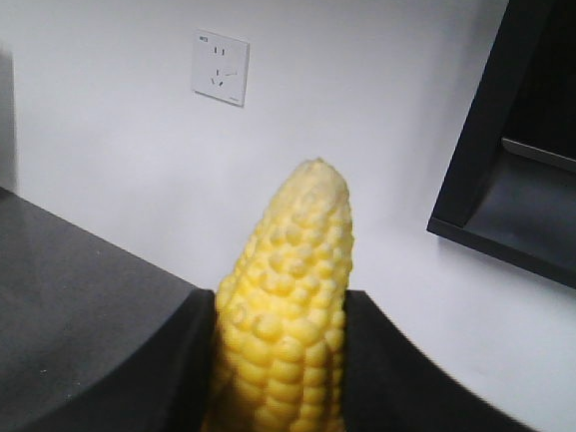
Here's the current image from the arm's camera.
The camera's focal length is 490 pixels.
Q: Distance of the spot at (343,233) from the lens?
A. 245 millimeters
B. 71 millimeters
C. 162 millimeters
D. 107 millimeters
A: D
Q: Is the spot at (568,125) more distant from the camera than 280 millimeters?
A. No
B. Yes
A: B
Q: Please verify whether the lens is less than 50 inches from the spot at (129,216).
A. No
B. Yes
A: B
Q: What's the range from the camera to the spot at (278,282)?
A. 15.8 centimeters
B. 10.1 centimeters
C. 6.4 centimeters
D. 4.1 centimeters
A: B
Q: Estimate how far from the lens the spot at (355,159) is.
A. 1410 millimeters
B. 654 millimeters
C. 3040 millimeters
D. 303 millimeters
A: B
